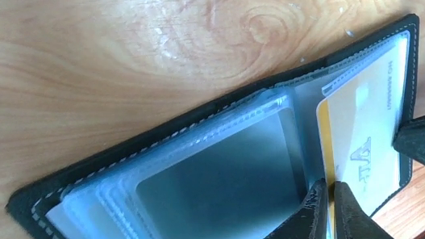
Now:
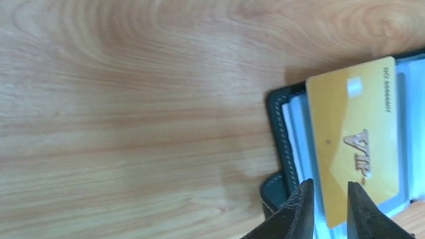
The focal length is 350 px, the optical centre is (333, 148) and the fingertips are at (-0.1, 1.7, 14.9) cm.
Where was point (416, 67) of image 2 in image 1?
[306, 92]
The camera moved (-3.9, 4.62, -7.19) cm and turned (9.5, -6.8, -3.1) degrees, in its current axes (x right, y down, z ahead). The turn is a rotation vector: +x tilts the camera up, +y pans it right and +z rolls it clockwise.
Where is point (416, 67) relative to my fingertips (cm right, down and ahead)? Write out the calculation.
In image 1: (306, 92)
Lens distortion: small
Without the rotation = (306, 92) rotated by (-9.5, 6.8, 3.1) degrees = (349, 150)
Parallax in y = 150 - 67 = 83 px
Pixels from centre = 150 - 148 = 2 px
Depth = (focal length · move down - pixels from centre · move ahead) / parallax = (350 · 4.62 - 2 · (-7.19)) / 83 = (1617 - (-14.38)) / 83 = 1631.38 / 83 = 19.7 cm
Right of the camera = (x - centre x) · depth / focal length = (416 - 333) · 19.7 / 350 = 4.7 cm
Down from the camera = (y - centre y) · depth / focal length = (67 - 148) · 19.7 / 350 = -4.6 cm
Offset = (right, down, depth) - fingertips = (4.7, -4.6, 19.7) - (-0.1, 1.7, 14.9) = (4.8, -6.3, 4.8) cm
Between the fingers? no
